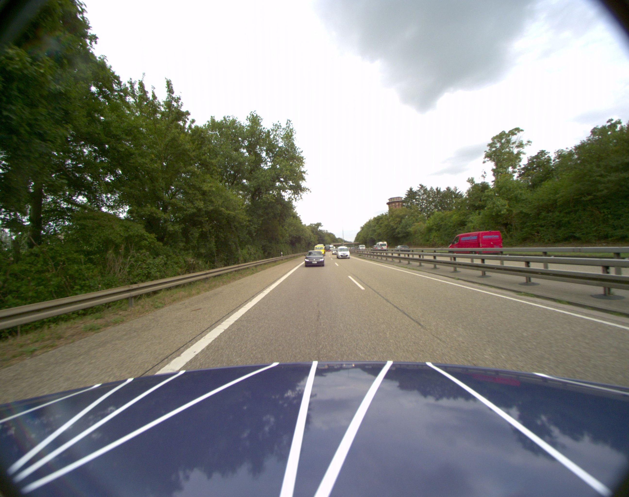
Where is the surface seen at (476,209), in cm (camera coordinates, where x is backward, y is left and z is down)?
(-3944, -2878, -736)

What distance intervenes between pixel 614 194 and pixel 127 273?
34.2 m

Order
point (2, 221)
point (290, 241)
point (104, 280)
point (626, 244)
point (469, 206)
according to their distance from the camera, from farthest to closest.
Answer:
1. point (290, 241)
2. point (469, 206)
3. point (626, 244)
4. point (104, 280)
5. point (2, 221)

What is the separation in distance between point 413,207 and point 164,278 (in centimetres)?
6950

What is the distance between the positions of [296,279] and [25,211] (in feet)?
33.1

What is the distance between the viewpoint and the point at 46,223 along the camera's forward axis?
47.6 ft

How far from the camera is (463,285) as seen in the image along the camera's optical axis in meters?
8.83

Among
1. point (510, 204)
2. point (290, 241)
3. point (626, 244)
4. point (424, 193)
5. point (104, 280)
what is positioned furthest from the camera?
point (424, 193)

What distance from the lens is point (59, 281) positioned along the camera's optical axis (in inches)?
273

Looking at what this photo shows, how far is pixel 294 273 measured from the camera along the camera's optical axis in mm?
15769

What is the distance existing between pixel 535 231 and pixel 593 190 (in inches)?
277

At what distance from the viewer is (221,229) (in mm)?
19325

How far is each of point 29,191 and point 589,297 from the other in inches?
605

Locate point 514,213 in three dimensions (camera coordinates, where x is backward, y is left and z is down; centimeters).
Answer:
(-2547, -2296, -434)

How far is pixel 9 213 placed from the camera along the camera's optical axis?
6458mm

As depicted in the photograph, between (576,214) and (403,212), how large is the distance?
46428mm

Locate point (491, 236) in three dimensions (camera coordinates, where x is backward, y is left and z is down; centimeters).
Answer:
(-1770, -1411, -116)

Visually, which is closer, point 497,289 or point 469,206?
point 497,289

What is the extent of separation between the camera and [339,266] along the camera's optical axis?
752 inches

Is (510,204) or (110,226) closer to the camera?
(110,226)

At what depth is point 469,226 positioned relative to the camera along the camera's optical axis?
119 ft

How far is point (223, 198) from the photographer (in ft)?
58.1
